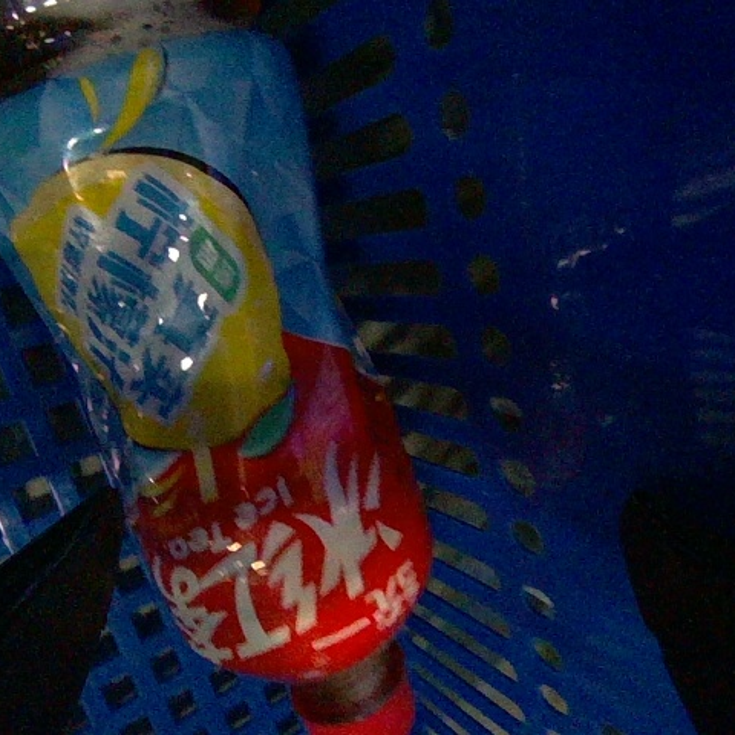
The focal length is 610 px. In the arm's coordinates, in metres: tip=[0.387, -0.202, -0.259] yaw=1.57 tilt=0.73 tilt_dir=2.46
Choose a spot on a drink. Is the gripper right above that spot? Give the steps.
Drink: pixel (268, 507)
Where the gripper would land: (325, 499)
Error right in the picture: about -0.010 m
Error up in the picture: about -0.001 m
Picture right, in the arm's axes = (cos(yaw), sin(yaw)) = (cos(1.57), sin(1.57)) = (0.001, 1.000)
Picture up, in the arm's axes = (-sin(yaw), cos(yaw)) = (-1.000, 0.001)
Move = error right * picture right + error up * picture up = -0.010 * (0.001, 1.000) + (-0.001) * (-1.000, 0.001) = (0.001, -0.010) m
Target = tip + move = (0.387, -0.202) + (0.001, -0.010) = (0.388, -0.212) m
Distance to move = sqrt(0.001^2 + (-0.010)^2) = 0.010 m
Lined up (within 0.02 m)? 0.010 < 0.02, so yes
